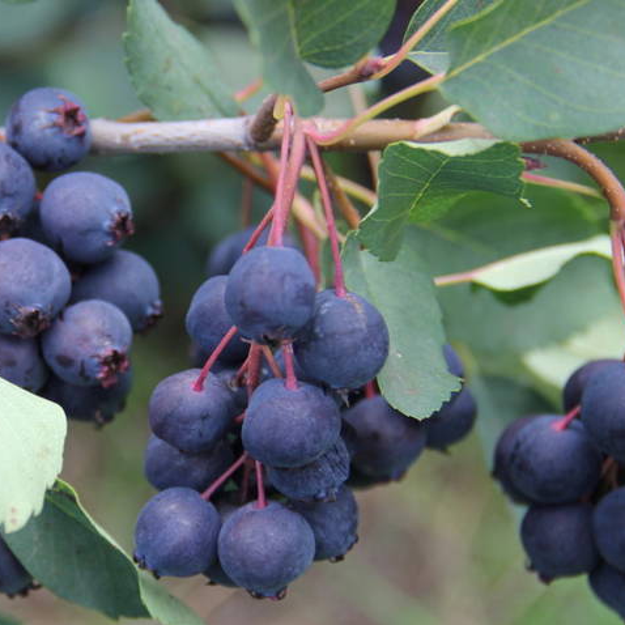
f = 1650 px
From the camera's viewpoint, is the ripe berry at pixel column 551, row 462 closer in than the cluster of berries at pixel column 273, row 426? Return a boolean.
False
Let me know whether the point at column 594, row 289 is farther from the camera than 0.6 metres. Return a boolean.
False
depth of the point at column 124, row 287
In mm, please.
The camera is 238 millimetres from the point at column 124, row 287.
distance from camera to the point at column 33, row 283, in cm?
Roughly 22.2 centimetres.
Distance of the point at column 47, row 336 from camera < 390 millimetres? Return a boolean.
True
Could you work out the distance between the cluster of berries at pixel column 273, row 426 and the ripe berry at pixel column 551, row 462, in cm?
Estimated: 5.7 centimetres.
